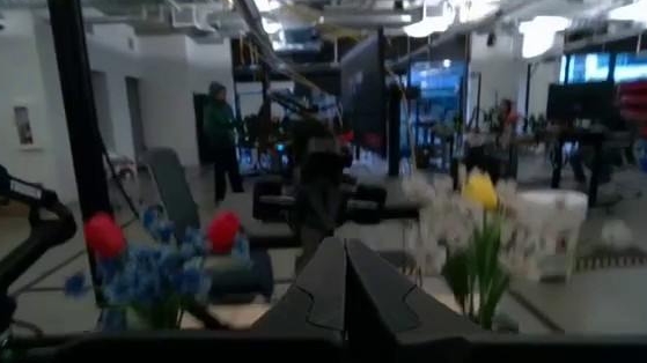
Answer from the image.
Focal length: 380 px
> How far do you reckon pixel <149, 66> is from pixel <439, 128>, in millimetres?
4153 mm
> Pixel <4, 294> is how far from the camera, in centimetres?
65.3 cm
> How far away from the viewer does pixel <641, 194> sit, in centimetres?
451.5 cm
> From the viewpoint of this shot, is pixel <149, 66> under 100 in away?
no
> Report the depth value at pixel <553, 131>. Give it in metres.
4.278 m
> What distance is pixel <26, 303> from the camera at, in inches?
99.0 in
